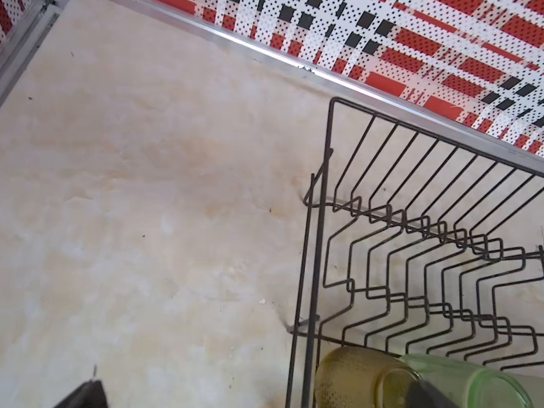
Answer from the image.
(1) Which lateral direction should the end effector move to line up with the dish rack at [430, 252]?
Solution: right
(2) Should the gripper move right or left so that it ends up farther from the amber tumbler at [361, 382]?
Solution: left
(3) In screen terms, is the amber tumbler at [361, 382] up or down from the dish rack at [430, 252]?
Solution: down
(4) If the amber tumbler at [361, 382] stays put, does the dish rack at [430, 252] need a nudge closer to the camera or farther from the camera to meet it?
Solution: closer
